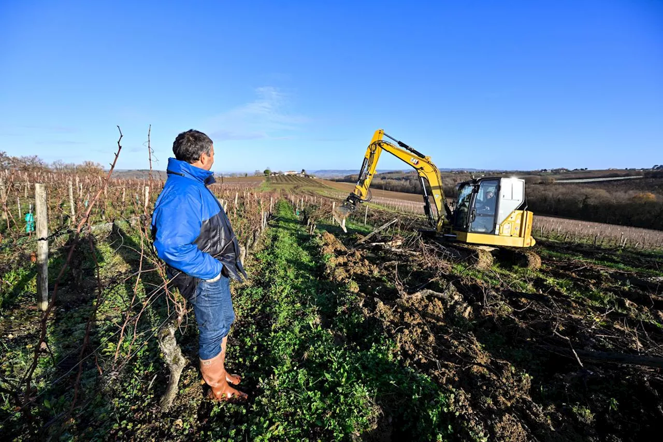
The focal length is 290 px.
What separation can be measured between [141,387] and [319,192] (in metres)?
37.6

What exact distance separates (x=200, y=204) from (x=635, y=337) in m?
5.55

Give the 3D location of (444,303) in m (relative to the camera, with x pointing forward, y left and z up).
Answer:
(5.55, -2.19, -1.60)

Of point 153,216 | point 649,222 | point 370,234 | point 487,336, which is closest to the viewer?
point 153,216

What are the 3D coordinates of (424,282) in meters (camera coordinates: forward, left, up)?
(6.72, -2.19, -1.45)

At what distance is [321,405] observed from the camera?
2.99 metres

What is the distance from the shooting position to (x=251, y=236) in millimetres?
8742

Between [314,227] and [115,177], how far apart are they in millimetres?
22392

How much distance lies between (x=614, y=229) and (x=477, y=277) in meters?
22.1

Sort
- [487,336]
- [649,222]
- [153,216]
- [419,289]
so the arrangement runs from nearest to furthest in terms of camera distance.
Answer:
1. [153,216]
2. [487,336]
3. [419,289]
4. [649,222]

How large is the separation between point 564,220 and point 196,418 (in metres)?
33.0

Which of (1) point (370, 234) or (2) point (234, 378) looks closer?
(2) point (234, 378)

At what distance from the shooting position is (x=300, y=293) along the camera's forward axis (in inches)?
229

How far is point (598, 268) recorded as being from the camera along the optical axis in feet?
27.5

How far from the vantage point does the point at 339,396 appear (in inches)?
123

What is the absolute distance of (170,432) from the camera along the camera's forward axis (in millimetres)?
2641

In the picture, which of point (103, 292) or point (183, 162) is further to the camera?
point (103, 292)

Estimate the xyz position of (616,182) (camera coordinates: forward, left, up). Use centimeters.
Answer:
(3962, -3961, 532)

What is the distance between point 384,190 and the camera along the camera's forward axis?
190ft

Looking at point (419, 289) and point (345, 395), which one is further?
point (419, 289)

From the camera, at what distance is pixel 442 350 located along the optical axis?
4.08 m

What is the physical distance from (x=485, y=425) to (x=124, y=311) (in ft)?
17.5

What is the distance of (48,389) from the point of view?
2.98 m
